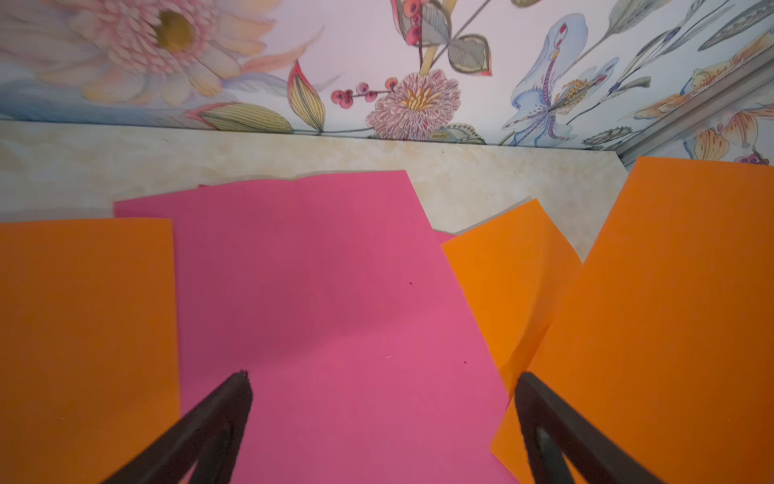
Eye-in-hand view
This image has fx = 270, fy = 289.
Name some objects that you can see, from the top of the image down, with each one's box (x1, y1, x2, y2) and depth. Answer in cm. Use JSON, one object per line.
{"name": "pink paper sheet", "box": [115, 172, 516, 484], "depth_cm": 17.3}
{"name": "orange paper sheet", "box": [442, 200, 582, 482], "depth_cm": 25.2}

